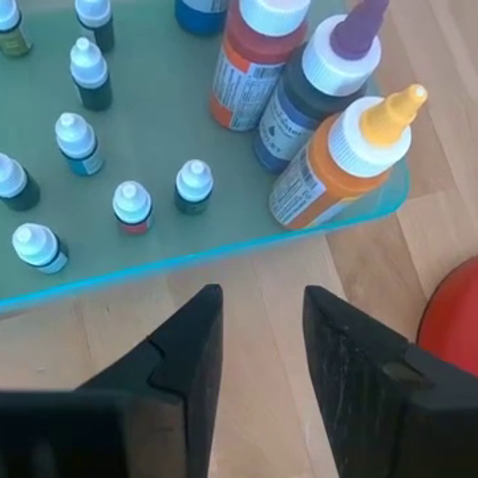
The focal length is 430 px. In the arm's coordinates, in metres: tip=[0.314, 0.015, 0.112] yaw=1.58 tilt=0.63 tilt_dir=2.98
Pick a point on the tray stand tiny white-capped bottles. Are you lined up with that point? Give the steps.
Tray stand tiny white-capped bottles: at (75, 144)
Where the gripper would land, going straight down: (209, 333)
Error right in the picture ≈ -0.068 m
Error up in the picture ≈ 0.084 m
Picture right, in the arm's axes = (cos(yaw), sin(yaw)) = (cos(1.58), sin(1.58)) = (-0.009, 1.000)
Picture up, in the arm's axes = (-sin(yaw), cos(yaw)) = (-1.000, -0.009)
Move = error right × picture right + error up × picture up = -0.068 × (-0.009, 1.000) + 0.084 × (-1.000, -0.009) = (-0.083, -0.069) m
Target = tip + move = (0.314, 0.015) + (-0.083, -0.069) = (0.231, -0.054) m
Distance to move = √((-0.083)² + (-0.069)²) = 0.108 m
Lined up (within 0.02 m)? 0.108 ≥ 0.02, so no
